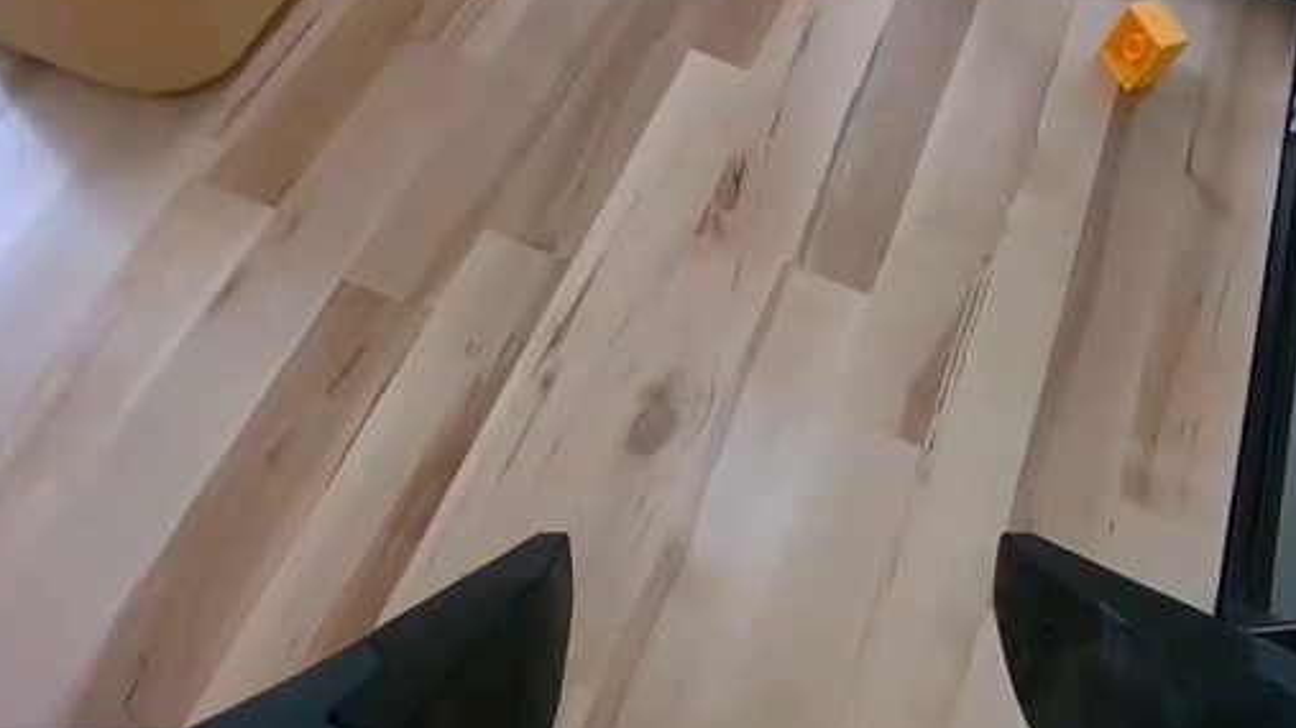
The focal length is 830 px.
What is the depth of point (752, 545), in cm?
34.0
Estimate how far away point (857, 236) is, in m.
0.40
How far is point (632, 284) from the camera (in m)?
0.38
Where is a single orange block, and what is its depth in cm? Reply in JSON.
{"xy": [1143, 44], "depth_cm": 43.5}
